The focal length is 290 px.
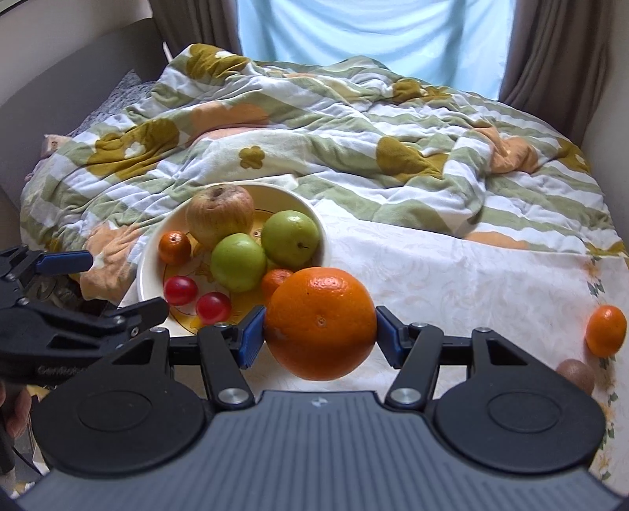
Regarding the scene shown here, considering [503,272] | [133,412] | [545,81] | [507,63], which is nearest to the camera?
[133,412]

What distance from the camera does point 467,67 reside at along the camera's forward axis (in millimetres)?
1062

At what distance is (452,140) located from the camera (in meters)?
0.72

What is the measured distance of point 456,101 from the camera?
33.27 inches

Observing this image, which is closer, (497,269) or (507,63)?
(497,269)

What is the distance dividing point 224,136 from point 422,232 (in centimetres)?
58.4

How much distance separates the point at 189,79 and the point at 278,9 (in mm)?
651

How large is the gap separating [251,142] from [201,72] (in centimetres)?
43.6

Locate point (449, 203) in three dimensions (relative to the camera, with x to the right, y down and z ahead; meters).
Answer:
(0.242, -0.070, 0.495)

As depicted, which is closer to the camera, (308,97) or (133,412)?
(133,412)

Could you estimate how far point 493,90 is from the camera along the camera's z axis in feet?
3.62

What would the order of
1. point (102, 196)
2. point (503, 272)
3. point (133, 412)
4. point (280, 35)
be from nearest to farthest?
point (133, 412) < point (503, 272) < point (102, 196) < point (280, 35)

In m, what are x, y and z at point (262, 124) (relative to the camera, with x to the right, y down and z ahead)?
(-0.157, -0.334, 0.780)

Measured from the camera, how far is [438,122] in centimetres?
78.2

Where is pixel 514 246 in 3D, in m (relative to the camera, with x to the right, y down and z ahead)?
(0.370, 0.010, 0.463)

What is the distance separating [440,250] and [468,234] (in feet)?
0.91

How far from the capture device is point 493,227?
533mm

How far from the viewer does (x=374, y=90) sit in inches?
34.72

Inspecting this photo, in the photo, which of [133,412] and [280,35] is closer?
[133,412]

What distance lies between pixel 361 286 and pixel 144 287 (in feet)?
0.72

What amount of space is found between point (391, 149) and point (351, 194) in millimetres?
147

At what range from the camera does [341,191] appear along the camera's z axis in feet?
2.02

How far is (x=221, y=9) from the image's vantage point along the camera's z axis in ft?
3.15
